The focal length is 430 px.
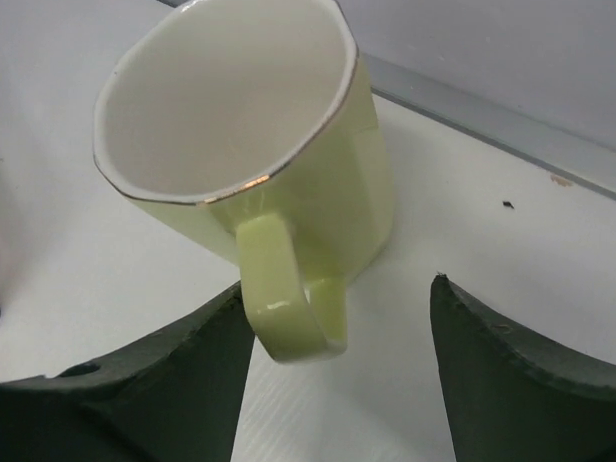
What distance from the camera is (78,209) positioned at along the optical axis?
0.299 meters

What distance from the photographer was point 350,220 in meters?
0.142

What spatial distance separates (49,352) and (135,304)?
0.058 m

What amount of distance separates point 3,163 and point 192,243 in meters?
0.201

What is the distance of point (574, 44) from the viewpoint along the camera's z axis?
16.4 cm

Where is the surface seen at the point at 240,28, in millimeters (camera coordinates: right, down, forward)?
(-22, -67, 146)

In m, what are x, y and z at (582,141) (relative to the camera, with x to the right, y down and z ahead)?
(0.128, -0.042, 0.190)

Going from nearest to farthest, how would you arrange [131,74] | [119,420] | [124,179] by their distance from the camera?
[119,420]
[124,179]
[131,74]

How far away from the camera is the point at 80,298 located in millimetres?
265

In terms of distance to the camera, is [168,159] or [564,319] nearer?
[168,159]

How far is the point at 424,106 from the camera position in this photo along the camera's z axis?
0.235 metres

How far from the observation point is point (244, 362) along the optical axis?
13.2cm

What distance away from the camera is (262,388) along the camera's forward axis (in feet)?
0.666

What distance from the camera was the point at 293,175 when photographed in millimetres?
108

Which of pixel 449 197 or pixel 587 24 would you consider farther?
pixel 449 197

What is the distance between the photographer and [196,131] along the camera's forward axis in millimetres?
156

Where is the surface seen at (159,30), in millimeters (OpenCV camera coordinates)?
(-48, -65, 146)

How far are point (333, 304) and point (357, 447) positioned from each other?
0.067 meters

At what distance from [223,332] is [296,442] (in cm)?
10.2

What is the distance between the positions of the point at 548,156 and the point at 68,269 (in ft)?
0.923

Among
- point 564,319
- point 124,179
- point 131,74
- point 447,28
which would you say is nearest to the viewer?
point 124,179

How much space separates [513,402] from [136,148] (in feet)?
0.410

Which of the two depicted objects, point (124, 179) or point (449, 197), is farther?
point (449, 197)
